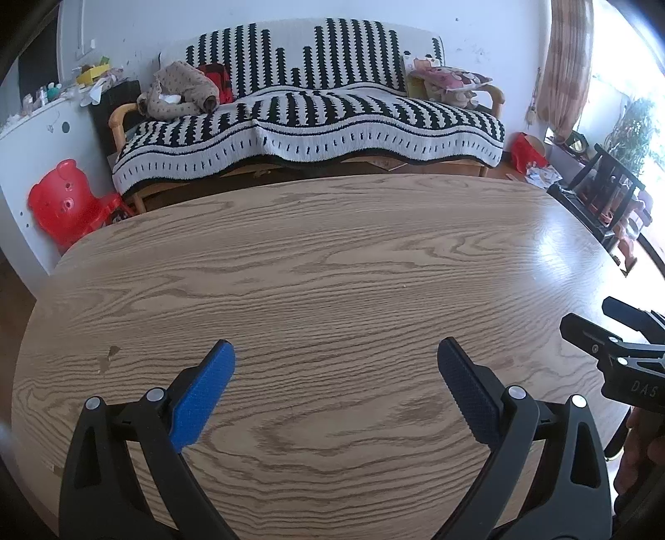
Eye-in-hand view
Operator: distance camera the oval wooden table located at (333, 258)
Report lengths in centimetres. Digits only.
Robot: 28.8
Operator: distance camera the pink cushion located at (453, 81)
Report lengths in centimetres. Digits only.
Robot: 79.8
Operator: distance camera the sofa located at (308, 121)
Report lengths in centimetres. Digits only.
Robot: 73.5
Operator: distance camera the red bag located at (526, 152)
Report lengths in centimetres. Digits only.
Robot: 152.3
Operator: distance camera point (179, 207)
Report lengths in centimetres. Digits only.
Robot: 36.7
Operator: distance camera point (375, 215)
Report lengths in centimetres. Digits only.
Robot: 34.6
